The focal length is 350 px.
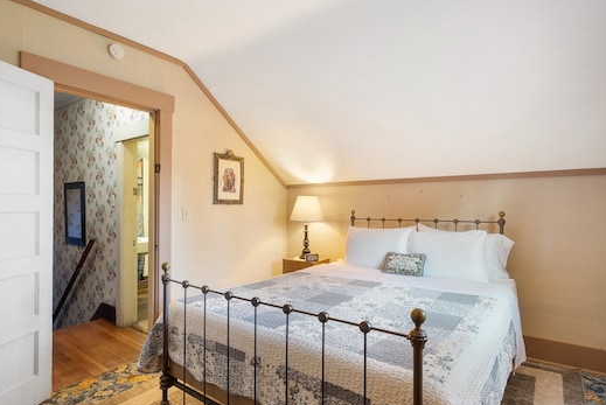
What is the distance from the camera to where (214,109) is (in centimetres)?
338

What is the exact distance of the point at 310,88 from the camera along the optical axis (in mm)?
2890

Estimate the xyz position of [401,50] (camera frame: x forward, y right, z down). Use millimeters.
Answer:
(2348, 642, -997)

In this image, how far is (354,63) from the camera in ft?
8.37

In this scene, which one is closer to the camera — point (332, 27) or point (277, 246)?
point (332, 27)

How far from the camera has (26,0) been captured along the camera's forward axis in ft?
6.80

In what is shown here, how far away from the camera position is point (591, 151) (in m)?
2.59

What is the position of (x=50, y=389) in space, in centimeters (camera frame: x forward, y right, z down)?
(213, -160, 118)

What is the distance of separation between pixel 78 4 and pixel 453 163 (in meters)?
3.03

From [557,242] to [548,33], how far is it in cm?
163

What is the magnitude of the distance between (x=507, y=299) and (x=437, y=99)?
144 centimetres

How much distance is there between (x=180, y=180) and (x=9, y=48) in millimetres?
1389

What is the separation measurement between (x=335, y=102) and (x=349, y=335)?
201 centimetres

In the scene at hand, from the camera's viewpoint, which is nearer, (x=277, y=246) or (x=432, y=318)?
(x=432, y=318)

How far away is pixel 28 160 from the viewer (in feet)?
6.51

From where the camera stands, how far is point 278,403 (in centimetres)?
141

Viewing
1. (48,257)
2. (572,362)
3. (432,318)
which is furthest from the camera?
(572,362)

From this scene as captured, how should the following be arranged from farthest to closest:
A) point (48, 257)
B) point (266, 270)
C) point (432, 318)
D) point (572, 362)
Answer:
1. point (266, 270)
2. point (572, 362)
3. point (48, 257)
4. point (432, 318)

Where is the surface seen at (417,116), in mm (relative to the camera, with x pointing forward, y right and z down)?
(2810, 900, -680)

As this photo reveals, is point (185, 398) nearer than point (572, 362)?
Yes

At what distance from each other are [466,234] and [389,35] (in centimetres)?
161

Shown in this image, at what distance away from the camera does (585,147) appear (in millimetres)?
2584

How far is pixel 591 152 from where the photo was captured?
260 centimetres
